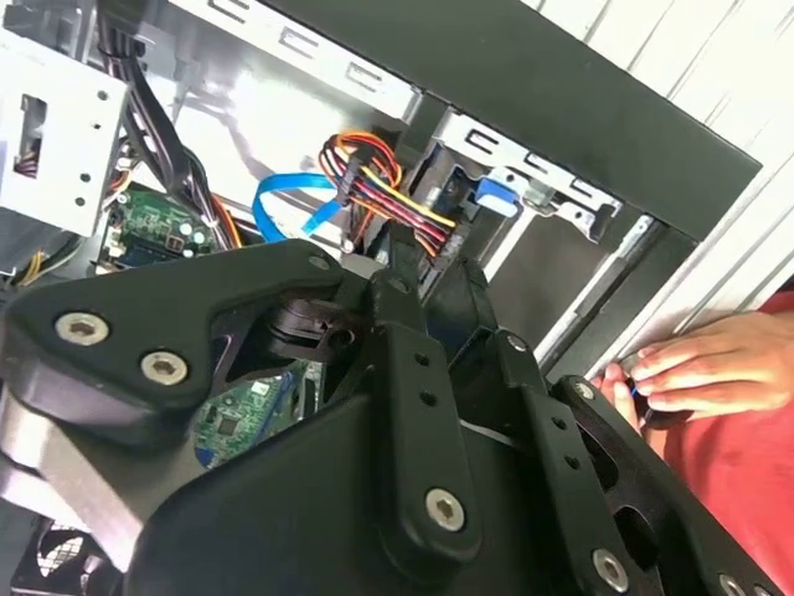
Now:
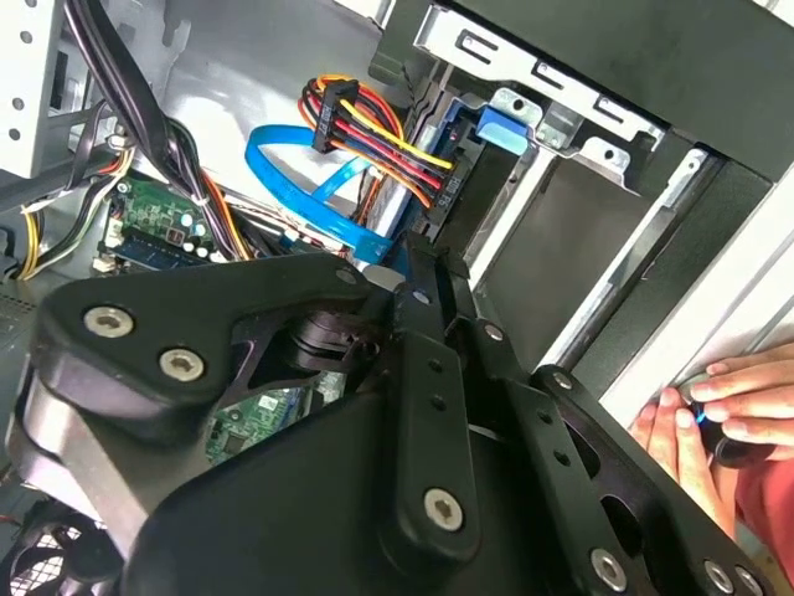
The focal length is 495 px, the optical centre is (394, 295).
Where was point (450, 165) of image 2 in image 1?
[453, 224]
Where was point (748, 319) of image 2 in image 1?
[677, 307]
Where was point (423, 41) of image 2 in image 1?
[439, 135]
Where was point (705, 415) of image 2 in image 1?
[636, 389]
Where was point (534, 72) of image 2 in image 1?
[525, 160]
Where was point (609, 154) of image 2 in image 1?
[579, 214]
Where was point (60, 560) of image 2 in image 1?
[78, 540]
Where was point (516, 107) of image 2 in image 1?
[508, 179]
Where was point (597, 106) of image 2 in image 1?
[572, 185]
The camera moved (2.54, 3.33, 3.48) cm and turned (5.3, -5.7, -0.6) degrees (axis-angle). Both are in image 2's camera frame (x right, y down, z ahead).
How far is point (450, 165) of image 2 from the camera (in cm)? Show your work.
Match in image 1: (453, 224)
Lens distortion: small
Corrected for the turn = (453, 224) rotated by (-5.3, 5.7, 0.6) degrees = (503, 270)
Disparity in y = 270 − 165 = 105 px
Pixels from centre = 270 − 295 = -25 px
Depth = (focal length × move down − pixels from centre × move ahead) ÷ disparity = (495 × 3.33 − (-25) × 3.48) ÷ 105 = (1648.35 − (-87)) ÷ 105 = 1735.35 ÷ 105 = 16.5 cm
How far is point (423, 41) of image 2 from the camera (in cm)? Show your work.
Match in image 1: (439, 135)
Lens distortion: small
Corrected for the turn = (439, 135) rotated by (-5.3, 5.7, 0.6) degrees = (489, 183)
Disparity in y = 183 − 41 = 142 px
Pixels from centre = 183 − 295 = -112 px
Depth = (focal length × move down − pixels from centre × move ahead) ÷ disparity = (495 × 3.33 − (-112) × 3.48) ÷ 142 = (1648.35 − (-389.76)) ÷ 142 = 2038.11 ÷ 142 = 14.4 cm
